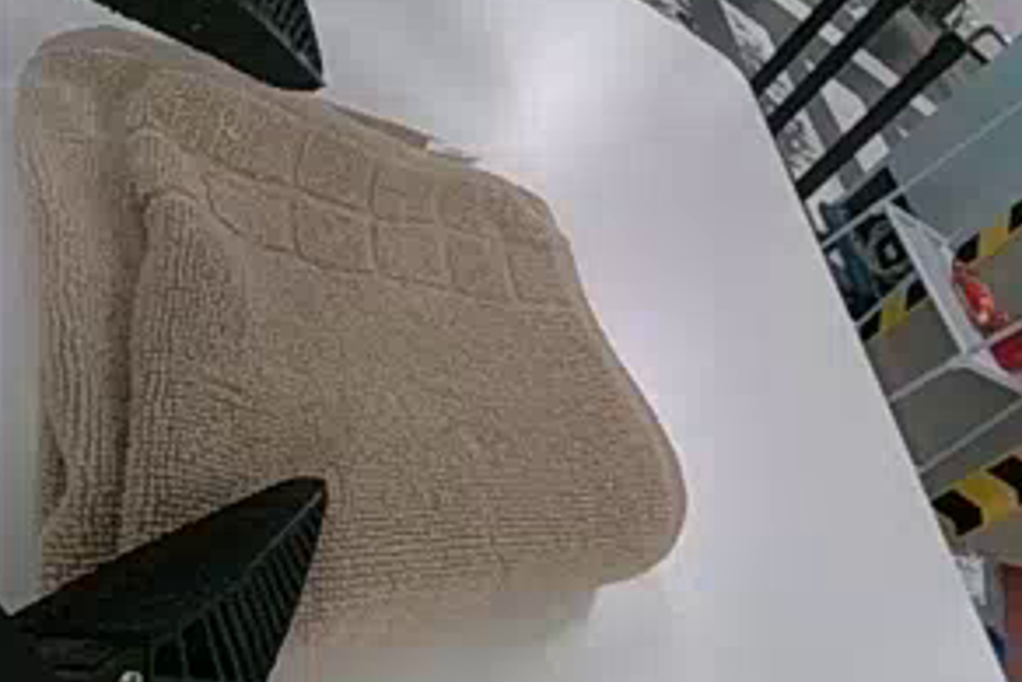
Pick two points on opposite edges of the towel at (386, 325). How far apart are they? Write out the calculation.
True size ≈ 19.2 cm
Edges: (44, 346), (589, 314)
Size in the image = sqrt((589 - 44)^2 + (346 - 314)^2) = 546 px
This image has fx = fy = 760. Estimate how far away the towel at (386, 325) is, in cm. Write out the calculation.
Distance = focal length * true size / size in the image = 760 * 19.2 / 546 = 26.7 cm
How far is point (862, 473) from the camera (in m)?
0.443
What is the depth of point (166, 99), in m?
0.260
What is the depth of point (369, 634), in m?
0.213
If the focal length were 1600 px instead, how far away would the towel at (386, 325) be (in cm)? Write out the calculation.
Distance = focal length * true size / size in the image = 1600 * 19.2 / 546 = 56.3 cm
